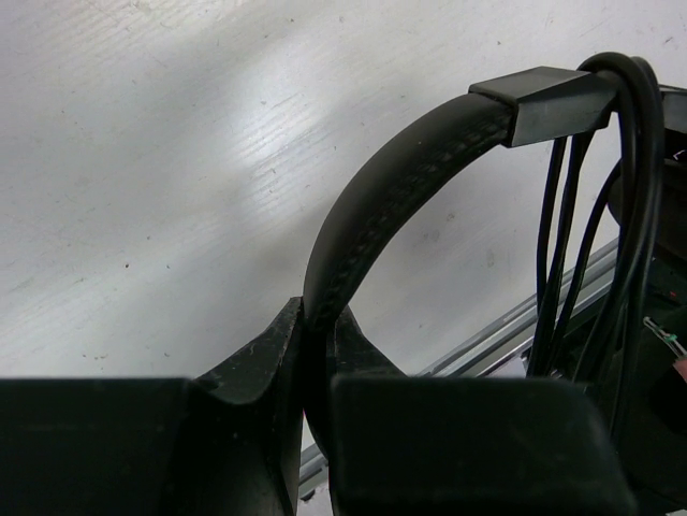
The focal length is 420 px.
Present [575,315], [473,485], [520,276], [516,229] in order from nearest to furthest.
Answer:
[473,485]
[516,229]
[520,276]
[575,315]

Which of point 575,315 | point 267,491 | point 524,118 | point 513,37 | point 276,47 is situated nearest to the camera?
point 267,491

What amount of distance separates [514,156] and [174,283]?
21.8 centimetres

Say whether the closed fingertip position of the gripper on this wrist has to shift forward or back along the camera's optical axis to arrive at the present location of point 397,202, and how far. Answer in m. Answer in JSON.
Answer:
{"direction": "back", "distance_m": 0.053}

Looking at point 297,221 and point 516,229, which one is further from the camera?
point 516,229

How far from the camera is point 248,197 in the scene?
0.713 ft

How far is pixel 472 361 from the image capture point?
13.24 inches

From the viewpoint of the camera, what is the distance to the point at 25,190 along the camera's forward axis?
182mm

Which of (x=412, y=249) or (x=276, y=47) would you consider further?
(x=412, y=249)

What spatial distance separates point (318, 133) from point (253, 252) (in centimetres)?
7.2

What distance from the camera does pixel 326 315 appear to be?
108mm

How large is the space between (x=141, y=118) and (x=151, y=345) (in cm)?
12.2

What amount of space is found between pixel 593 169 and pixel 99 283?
1.053ft

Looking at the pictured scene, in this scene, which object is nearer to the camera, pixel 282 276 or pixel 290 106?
pixel 290 106

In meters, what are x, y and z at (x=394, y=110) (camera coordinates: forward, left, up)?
(0.225, -0.032, 0.081)

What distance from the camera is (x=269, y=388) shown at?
7.1cm

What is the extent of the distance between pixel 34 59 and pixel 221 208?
9.5 centimetres

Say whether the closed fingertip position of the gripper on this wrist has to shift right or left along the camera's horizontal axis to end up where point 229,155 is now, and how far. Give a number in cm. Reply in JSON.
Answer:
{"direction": "left", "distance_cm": 4.7}

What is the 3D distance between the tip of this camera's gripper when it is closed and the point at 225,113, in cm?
10.9

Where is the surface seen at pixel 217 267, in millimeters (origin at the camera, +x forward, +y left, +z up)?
(228, 64, -3)

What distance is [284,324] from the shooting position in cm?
11.5

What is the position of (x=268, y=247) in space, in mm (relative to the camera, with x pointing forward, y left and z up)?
(234, 37, 8)

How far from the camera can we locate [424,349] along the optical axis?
1.027 ft

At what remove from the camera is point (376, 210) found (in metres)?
0.098

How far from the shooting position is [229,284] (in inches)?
9.25

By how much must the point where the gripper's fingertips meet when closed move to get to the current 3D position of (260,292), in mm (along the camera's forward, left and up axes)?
(95, 38, -1)

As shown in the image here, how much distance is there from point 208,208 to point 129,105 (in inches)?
2.25
